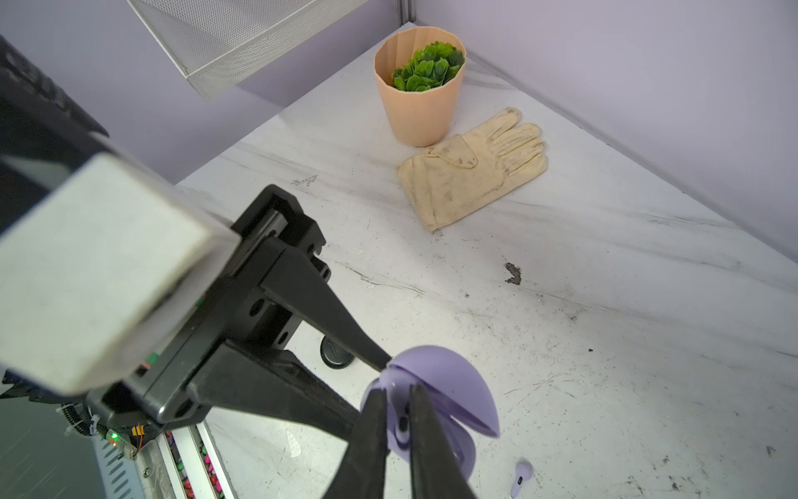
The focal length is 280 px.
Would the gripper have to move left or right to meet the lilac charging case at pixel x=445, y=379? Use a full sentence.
To center on the lilac charging case at pixel x=445, y=379, the arm must translate right.

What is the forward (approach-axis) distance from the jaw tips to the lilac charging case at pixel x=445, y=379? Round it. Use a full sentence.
Counting only the direction the gripper points, the lilac charging case at pixel x=445, y=379 is ahead of the jaw tips by 0.01 m.

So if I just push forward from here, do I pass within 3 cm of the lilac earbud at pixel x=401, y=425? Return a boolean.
True

